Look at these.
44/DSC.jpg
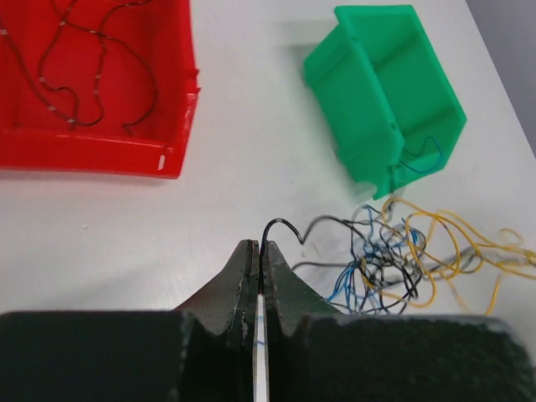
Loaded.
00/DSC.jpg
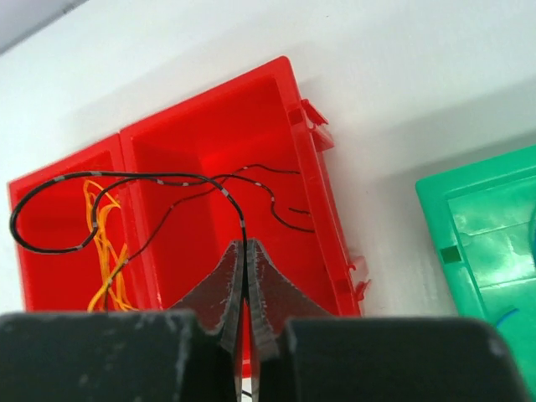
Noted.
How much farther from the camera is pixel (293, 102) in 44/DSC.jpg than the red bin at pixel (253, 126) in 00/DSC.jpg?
13.9 cm
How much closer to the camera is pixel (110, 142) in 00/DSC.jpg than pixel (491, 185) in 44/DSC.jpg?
27.9 cm
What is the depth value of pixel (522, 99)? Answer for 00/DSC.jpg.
22.0 cm
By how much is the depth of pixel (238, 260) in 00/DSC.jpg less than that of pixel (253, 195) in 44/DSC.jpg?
21.3 cm
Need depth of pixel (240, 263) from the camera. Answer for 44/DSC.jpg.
11.1 cm
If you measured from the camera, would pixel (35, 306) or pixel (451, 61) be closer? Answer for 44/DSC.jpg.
Pixel (35, 306)
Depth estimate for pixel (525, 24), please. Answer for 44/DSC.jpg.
60.9 cm
